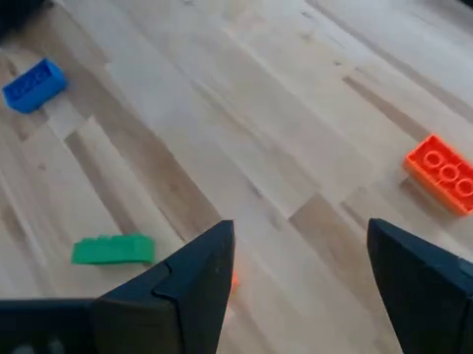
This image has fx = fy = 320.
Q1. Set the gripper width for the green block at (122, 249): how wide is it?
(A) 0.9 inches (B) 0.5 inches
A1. A

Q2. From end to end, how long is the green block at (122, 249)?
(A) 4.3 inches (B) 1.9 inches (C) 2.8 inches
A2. C

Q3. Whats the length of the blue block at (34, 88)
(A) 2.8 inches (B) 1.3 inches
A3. A

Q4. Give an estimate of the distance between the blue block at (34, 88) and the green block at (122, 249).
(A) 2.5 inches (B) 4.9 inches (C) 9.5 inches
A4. C

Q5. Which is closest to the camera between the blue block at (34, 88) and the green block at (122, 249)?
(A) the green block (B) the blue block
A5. A

